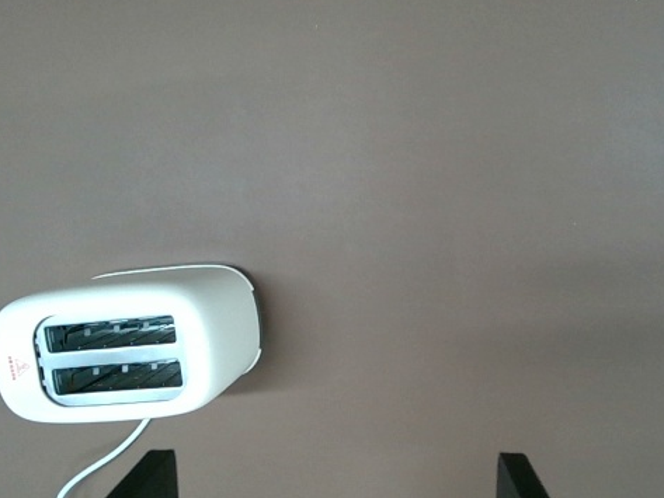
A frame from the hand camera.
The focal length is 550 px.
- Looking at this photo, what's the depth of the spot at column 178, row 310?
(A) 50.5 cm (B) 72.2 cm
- (A)
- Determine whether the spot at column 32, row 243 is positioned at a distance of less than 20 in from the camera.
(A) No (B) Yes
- (A)
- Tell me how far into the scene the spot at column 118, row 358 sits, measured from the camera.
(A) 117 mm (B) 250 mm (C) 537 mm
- (C)
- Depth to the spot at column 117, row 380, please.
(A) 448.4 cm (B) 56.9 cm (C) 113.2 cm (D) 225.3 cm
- (B)
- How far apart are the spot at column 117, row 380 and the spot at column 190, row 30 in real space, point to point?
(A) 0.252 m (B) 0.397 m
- (B)
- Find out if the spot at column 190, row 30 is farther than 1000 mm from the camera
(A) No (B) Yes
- (A)
